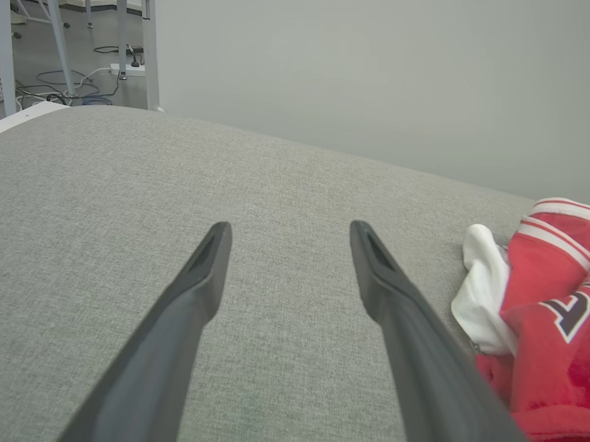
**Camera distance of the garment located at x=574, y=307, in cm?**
16.8

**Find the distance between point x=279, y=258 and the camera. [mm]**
234

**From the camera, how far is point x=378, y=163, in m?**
0.425

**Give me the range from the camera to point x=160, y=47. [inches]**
23.0

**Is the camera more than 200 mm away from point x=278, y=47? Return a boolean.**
true

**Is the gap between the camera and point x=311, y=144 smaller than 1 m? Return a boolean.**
true

